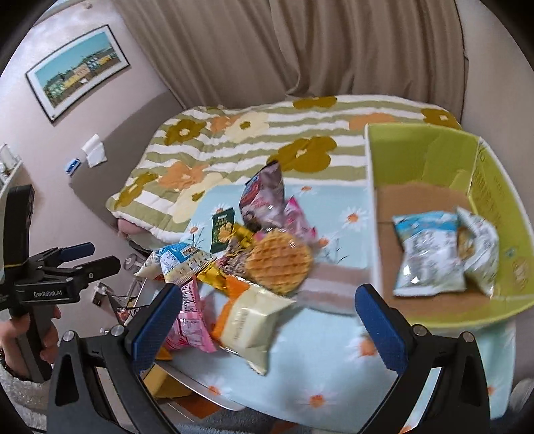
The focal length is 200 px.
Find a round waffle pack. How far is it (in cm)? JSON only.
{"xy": [279, 262], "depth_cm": 26.8}
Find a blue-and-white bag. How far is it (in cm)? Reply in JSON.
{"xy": [427, 254], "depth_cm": 20.4}
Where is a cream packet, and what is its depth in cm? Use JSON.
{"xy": [250, 326], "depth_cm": 22.2}
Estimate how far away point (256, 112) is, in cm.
112.9
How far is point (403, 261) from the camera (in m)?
0.232
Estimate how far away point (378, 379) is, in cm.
17.4
